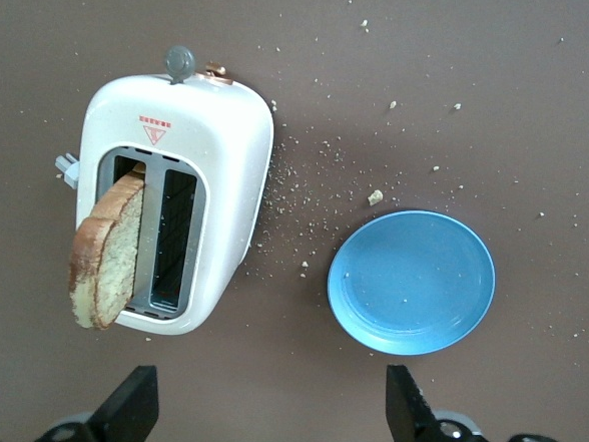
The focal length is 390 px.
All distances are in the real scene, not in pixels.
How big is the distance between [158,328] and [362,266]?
0.812ft

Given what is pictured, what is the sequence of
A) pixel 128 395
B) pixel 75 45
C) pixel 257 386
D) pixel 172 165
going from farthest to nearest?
pixel 257 386
pixel 75 45
pixel 172 165
pixel 128 395

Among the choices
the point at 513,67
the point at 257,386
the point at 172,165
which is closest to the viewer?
the point at 172,165

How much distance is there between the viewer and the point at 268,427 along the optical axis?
0.59m

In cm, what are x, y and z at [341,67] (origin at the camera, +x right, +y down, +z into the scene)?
(4.9, -16.1, 40.8)

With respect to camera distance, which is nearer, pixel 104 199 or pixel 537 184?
pixel 104 199

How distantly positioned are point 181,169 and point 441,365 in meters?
0.44

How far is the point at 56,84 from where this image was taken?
0.44m

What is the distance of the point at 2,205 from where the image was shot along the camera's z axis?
500 millimetres

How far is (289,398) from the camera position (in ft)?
1.86

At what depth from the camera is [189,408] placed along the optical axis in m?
0.59

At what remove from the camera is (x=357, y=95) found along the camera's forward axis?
1.366 feet

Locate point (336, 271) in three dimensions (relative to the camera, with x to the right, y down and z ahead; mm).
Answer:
(50, 61, 469)

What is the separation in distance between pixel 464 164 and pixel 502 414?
1.226 feet

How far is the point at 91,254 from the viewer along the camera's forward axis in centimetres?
25.2

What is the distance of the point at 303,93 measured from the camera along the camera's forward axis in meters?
0.42

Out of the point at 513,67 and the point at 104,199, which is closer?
the point at 104,199

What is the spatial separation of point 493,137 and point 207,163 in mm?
312

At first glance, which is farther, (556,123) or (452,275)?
(452,275)

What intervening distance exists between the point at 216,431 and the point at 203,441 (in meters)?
0.03

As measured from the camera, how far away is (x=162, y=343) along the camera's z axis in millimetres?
555

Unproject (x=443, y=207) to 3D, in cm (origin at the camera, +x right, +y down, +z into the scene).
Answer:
(17.3, -1.5, 44.9)

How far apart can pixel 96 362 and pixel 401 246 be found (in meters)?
0.48
